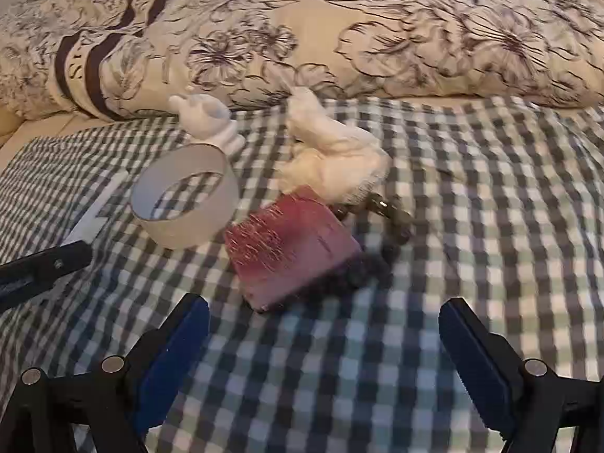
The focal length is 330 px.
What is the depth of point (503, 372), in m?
0.066
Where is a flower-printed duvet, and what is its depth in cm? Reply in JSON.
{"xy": [378, 0], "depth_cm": 24.8}
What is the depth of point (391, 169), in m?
0.220
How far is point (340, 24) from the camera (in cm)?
25.3
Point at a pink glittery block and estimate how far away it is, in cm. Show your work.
Position in the image: (292, 246)
Edges: (236, 276), (334, 215)
Size in pixels = √((334 - 236)² + (276 - 215)²) = 115 px
Physical size ≈ 6.7 cm
Distance = focal length × physical size / size in pixels = 330 × 6.7 / 115 = 19.2 cm
